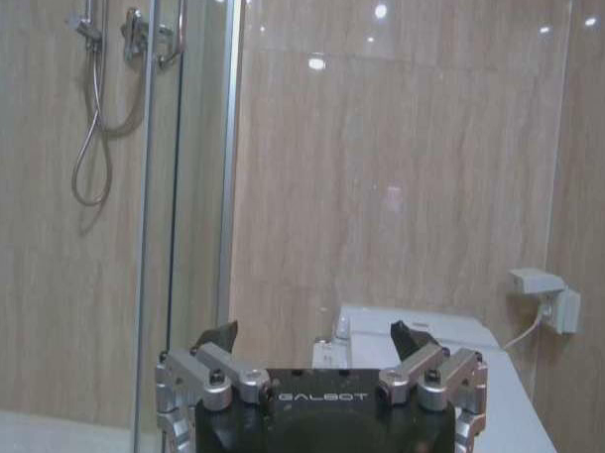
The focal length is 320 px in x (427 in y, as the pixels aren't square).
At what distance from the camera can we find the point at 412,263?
1.071 m

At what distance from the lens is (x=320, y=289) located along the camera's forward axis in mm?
1077

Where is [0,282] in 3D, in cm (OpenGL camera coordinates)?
(-103.5, -14.3, -108.5)

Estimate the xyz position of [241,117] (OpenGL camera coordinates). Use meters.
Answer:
(-0.210, 0.280, -1.093)

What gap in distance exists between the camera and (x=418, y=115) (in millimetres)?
1063

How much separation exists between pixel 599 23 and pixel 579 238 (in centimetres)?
47.8

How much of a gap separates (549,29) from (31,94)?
68.92 inches

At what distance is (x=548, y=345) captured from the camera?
1.023 meters

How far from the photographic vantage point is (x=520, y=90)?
1.048 meters

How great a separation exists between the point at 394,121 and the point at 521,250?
530 mm

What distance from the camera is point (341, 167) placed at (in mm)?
1076

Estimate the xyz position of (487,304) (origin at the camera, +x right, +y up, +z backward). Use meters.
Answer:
(0.615, -0.195, -1.060)

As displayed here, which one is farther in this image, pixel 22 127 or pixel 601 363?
pixel 22 127

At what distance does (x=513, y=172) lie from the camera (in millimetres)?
1053

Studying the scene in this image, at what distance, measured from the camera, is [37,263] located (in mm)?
1092

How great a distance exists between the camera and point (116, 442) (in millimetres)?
1030

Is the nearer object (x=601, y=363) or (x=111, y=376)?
(x=601, y=363)

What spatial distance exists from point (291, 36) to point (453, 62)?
54.5 cm

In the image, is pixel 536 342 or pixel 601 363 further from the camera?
pixel 536 342

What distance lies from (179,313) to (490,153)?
102.1 centimetres

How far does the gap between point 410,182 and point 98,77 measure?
105.6 cm
